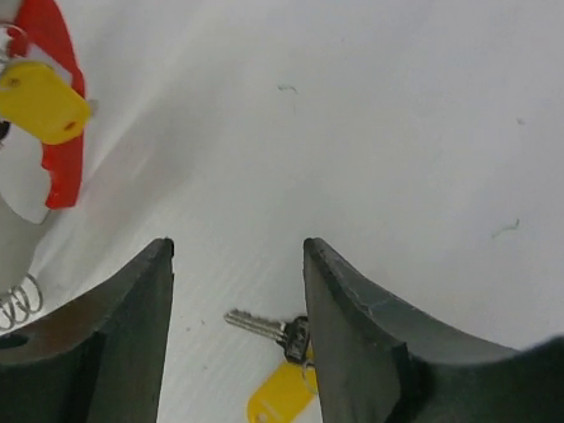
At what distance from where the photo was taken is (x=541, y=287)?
10.32 inches

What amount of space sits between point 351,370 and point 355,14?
0.762ft

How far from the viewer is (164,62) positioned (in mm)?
264

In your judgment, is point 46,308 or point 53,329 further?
point 46,308

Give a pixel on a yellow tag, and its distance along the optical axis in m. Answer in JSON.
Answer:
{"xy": [38, 100], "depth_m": 0.171}

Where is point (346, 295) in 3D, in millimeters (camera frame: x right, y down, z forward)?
(12, 16, 100)

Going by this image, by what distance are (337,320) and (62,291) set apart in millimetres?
195

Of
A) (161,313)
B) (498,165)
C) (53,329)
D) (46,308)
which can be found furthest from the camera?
(498,165)

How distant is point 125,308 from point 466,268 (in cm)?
21.1

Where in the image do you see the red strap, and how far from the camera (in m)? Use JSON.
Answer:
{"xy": [52, 27], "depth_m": 0.171}

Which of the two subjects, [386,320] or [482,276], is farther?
[482,276]

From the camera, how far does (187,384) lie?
0.247 meters

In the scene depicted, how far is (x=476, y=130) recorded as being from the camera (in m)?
0.269

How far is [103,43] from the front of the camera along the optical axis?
26.3 centimetres

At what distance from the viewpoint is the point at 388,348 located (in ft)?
0.236

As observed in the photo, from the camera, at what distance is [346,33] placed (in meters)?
0.271

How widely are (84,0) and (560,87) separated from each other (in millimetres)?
266

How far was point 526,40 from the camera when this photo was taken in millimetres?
276

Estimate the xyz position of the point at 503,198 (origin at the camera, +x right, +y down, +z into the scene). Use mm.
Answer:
(115, -7, 266)
